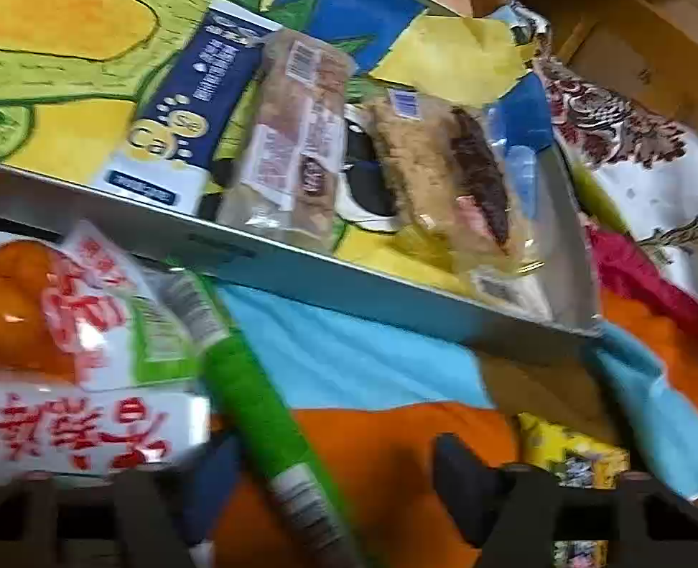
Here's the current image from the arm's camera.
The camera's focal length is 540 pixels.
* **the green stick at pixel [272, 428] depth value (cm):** 14.3
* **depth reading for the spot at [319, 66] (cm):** 23.7
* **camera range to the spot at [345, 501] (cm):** 14.8
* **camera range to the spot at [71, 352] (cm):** 12.6
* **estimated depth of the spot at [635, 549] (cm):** 6.3
